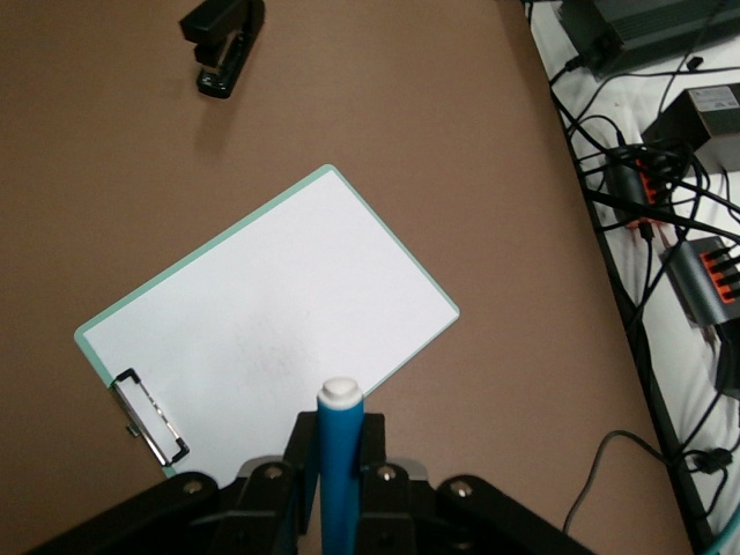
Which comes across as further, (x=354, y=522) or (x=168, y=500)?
(x=354, y=522)

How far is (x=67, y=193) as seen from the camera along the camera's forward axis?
1.518ft

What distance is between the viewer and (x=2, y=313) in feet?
1.38

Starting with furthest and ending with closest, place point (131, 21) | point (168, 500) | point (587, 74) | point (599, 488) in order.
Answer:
point (587, 74)
point (131, 21)
point (599, 488)
point (168, 500)

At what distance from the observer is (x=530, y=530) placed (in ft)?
0.31

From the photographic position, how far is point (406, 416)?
0.43 m

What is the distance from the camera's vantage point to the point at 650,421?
0.45 meters

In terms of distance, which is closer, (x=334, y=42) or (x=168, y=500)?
(x=168, y=500)

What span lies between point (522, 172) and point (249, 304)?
1.127ft

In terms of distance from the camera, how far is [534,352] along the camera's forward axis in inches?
18.12

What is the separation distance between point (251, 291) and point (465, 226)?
0.24m

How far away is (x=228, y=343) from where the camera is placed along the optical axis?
1.410ft

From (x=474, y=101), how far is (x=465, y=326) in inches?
11.19

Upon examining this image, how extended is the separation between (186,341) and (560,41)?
604 mm

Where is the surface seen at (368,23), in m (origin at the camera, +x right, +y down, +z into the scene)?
(-0.006, -0.328, 0.570)

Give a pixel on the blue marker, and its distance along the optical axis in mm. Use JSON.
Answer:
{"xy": [340, 468], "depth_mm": 152}

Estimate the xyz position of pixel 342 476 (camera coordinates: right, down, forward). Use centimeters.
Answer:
(-1.0, 6.8, 15.3)

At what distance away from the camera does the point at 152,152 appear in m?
0.49
